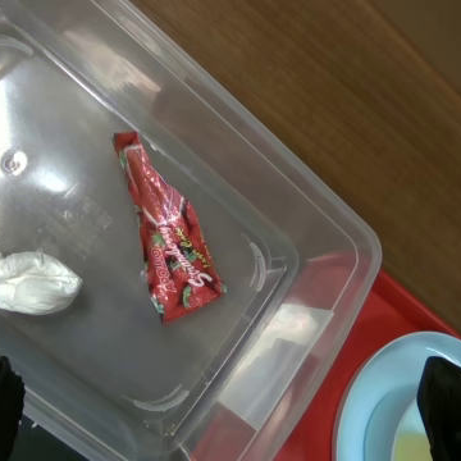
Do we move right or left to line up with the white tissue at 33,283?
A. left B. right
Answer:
A. left
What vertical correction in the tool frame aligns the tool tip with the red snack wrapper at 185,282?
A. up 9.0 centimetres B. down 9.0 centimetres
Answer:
B. down 9.0 centimetres
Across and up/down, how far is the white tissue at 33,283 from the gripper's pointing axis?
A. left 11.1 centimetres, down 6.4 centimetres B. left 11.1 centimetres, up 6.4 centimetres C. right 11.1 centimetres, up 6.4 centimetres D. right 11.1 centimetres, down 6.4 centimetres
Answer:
A. left 11.1 centimetres, down 6.4 centimetres
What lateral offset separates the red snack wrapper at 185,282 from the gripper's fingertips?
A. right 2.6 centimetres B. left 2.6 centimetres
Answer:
B. left 2.6 centimetres
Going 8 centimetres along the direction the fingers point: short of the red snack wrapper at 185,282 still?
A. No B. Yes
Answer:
B. Yes
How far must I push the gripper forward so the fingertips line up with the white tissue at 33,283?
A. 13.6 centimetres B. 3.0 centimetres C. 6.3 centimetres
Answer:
A. 13.6 centimetres
